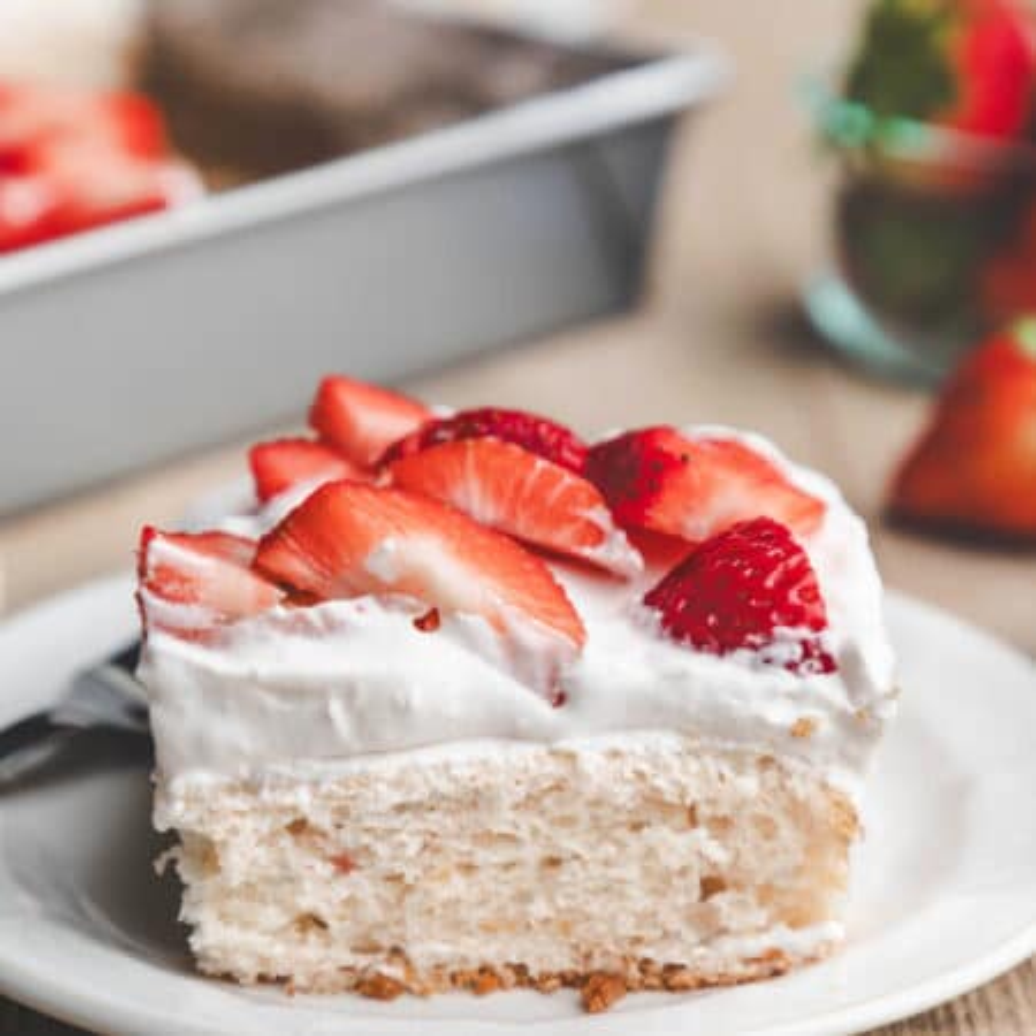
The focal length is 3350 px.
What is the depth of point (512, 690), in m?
0.375
